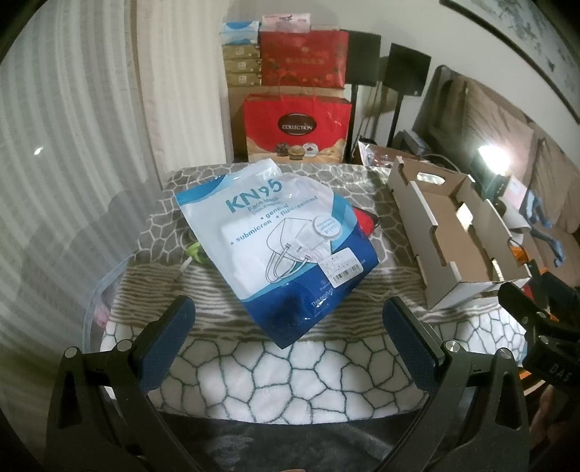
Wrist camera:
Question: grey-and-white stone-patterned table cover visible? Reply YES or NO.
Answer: YES

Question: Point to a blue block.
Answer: not in view

